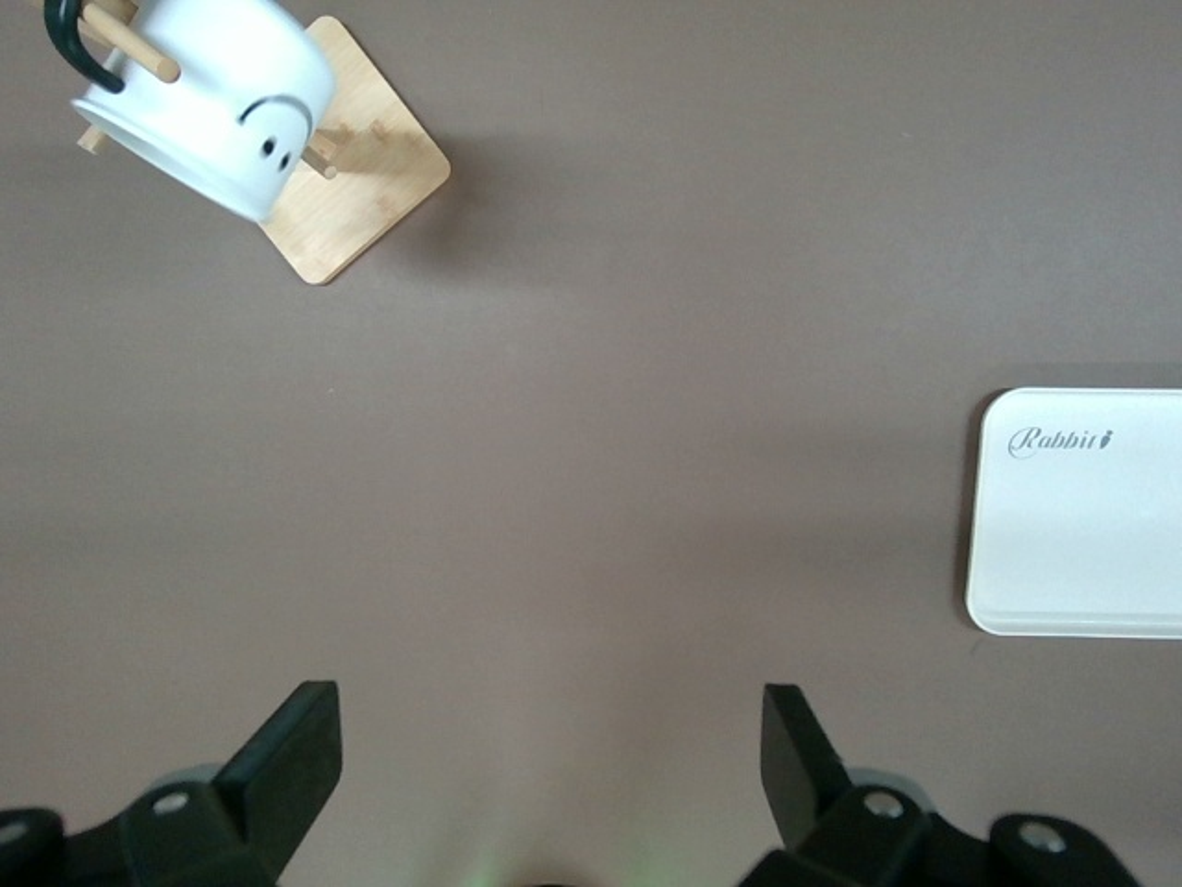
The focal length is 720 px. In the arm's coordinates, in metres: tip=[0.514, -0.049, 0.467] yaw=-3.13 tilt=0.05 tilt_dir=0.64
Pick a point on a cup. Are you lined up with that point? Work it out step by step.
Cup: at (228, 130)
Going straight down, the gripper lands at: (607, 458)
Error right in the image ≈ -0.159 m
Error up in the image ≈ 0.190 m
Image right, in the arm's axes = (cos(yaw), sin(yaw)) = (cos(-3.13), sin(-3.13)) = (-1.000, -0.012)
Image up, in the arm's axes = (-sin(yaw), cos(yaw)) = (0.012, -1.000)
Move = error right · image right + error up · image up = -0.159 · (-1.000, -0.012) + 0.190 · (0.012, -1.000) = (0.161, -0.188) m
New position = tip + move = (0.514, -0.049) + (0.161, -0.188) = (0.675, -0.237) m
Distance to move = √(0.161² + (-0.188)²) = 0.248 m
Lined up (within 0.02 m)? 0.248 ≥ 0.02, so no
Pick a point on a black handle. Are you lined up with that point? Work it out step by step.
Black handle: at (84, 60)
Going straight down, the gripper lands at: (607, 458)
Error right in the image ≈ -0.207 m
Error up in the image ≈ 0.212 m
Image right, in the arm's axes = (cos(yaw), sin(yaw)) = (cos(-3.13), sin(-3.13)) = (-1.000, -0.012)
Image up, in the arm's axes = (-sin(yaw), cos(yaw)) = (0.012, -1.000)
Move = error right · image right + error up · image up = -0.207 · (-1.000, -0.012) + 0.212 · (0.012, -1.000) = (0.210, -0.210) m
New position = tip + move = (0.514, -0.049) + (0.210, -0.210) = (0.724, -0.259) m
Distance to move = √(0.210² + (-0.210)²) = 0.297 m
Lined up (within 0.02 m)? 0.297 ≥ 0.02, so no
